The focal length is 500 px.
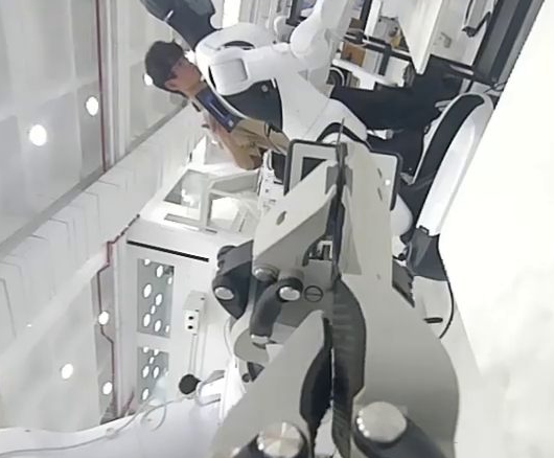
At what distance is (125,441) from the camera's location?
1.825 feet

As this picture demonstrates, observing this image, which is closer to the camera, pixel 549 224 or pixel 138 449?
pixel 549 224

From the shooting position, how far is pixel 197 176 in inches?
242.40

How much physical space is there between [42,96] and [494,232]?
533.1 cm

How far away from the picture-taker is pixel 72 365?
560.0 cm

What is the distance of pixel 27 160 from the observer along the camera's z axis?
4987 mm

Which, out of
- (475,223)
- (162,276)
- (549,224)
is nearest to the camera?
(549,224)

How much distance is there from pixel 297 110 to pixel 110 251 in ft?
14.71

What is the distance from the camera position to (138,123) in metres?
6.30

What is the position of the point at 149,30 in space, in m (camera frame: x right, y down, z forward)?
(-1.314, -2.154, 6.054)

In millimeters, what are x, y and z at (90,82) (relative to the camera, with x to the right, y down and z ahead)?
(-1857, -1471, 5629)

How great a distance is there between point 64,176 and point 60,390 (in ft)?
7.77

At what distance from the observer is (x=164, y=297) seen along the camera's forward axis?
5.81m

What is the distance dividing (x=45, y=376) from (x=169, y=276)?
171.8 cm

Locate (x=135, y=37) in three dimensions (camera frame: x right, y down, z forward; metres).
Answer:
(-1.445, -2.034, 5.923)

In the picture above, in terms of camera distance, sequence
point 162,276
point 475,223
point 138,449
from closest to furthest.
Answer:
point 475,223
point 138,449
point 162,276

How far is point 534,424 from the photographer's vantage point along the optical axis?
0.27 metres

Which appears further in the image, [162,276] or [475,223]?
[162,276]

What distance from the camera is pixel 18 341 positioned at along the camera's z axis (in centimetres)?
482.1

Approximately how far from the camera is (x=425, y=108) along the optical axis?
223.8 centimetres

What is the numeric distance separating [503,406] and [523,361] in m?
0.04

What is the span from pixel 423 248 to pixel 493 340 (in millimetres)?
1405
